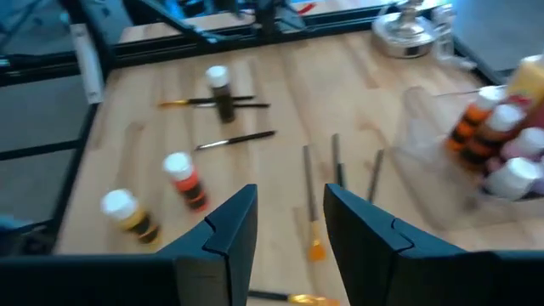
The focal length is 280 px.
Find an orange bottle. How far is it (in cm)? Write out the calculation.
Pixel: (478, 110)
Edge pixels: (446, 147), (497, 87)
Span in pixels = sqrt((497 - 446)^2 + (147 - 87)^2) = 79 px
Real span: about 10.6 cm
Distance = focal length * real span / span in pixels = 280 * 10.6 / 79 = 37.6 cm
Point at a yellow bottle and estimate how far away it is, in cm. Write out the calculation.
Pixel: (525, 84)
Edge pixels: (525, 58), (525, 109)
Span in pixels = 109 - 58 = 51 px
Real span: about 6.0 cm
Distance = focal length * real span / span in pixels = 280 * 6.0 / 51 = 32.9 cm
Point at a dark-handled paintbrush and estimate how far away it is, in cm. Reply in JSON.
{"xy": [259, 135], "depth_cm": 45.7}
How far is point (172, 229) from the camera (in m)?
0.366
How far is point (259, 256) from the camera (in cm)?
33.9
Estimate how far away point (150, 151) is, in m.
0.453
